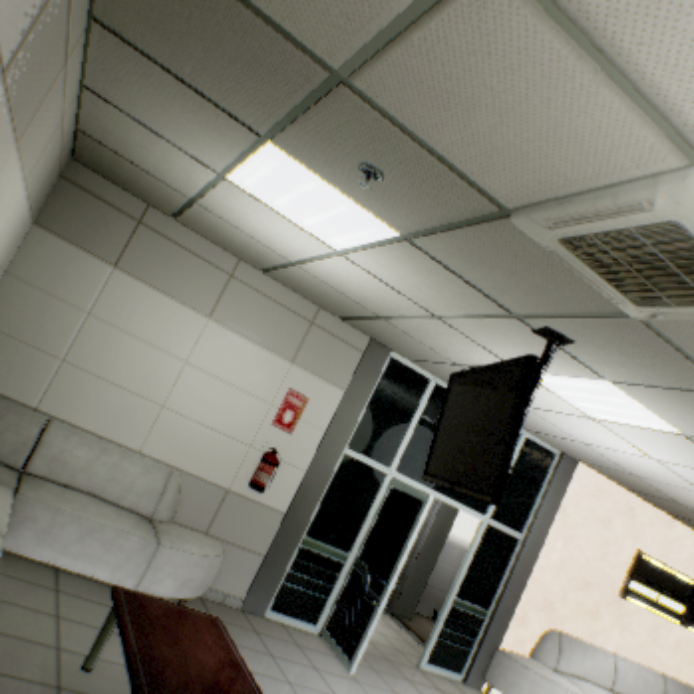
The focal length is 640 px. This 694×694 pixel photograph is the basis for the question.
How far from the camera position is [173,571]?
5.58 meters

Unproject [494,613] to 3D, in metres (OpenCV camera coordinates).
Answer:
(1.94, 3.50, 8.10)

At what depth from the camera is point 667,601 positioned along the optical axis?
30.8 ft

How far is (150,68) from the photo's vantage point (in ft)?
11.2

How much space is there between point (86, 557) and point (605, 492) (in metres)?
6.87

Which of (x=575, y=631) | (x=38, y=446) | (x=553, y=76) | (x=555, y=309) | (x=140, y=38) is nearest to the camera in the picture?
(x=553, y=76)

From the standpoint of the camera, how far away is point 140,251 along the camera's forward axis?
6229 millimetres

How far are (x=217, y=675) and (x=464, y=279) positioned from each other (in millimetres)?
2805

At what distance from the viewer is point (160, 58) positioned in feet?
10.7

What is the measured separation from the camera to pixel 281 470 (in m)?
6.88

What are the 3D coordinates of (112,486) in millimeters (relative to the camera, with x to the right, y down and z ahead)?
(-2156, 1301, 5889)

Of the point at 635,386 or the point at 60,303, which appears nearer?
the point at 635,386

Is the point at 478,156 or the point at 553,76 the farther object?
the point at 478,156

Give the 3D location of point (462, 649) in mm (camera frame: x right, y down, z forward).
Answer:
(1508, 3932, 8006)

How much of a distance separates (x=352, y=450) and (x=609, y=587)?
4.71 metres

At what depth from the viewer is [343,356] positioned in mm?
7141

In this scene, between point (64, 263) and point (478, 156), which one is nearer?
point (478, 156)

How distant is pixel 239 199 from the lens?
4.78m

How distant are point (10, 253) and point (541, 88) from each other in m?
4.78

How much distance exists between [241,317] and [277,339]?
1.47ft

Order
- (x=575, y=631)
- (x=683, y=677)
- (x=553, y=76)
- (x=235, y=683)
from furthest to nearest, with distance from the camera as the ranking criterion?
(x=683, y=677) > (x=575, y=631) > (x=235, y=683) > (x=553, y=76)

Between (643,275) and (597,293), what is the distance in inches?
21.1

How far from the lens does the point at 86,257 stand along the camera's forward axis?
19.8ft
